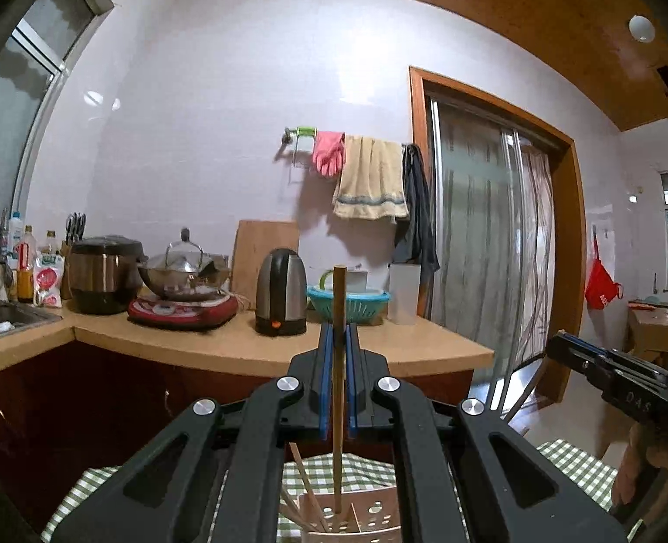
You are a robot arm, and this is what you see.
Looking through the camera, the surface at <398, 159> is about 105 cm away.
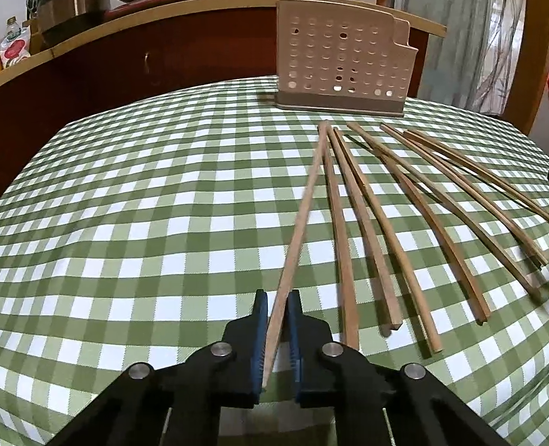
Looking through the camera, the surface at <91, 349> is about 10 cm away.
